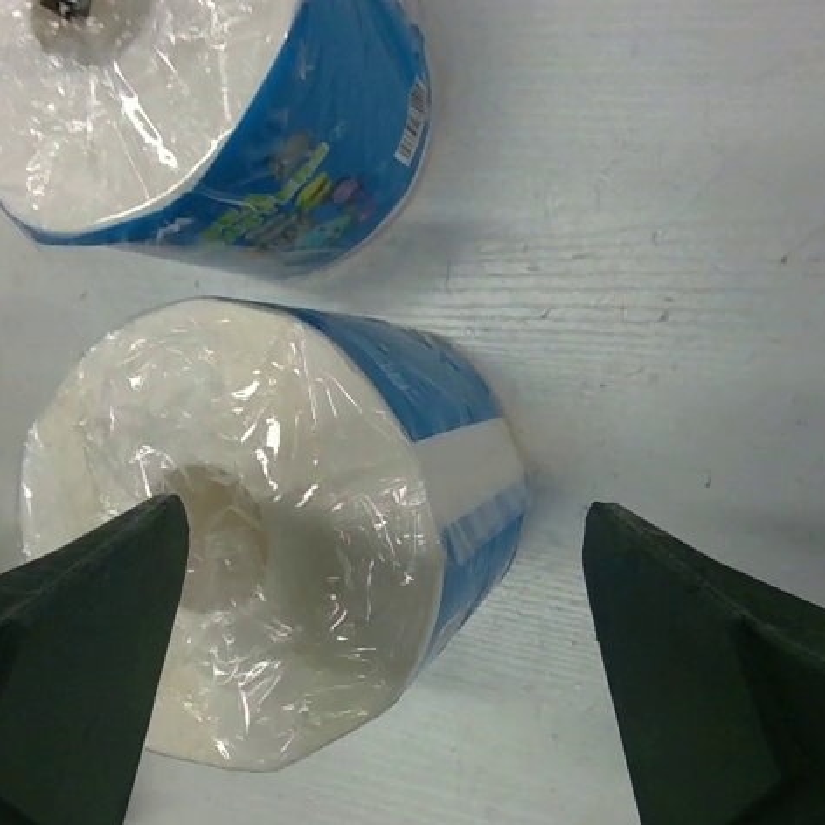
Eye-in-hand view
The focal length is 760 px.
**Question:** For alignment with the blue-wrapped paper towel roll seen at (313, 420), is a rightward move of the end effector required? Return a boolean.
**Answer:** False

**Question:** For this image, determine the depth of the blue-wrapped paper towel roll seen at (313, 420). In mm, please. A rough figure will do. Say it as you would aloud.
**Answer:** One hundred fifty-nine millimetres

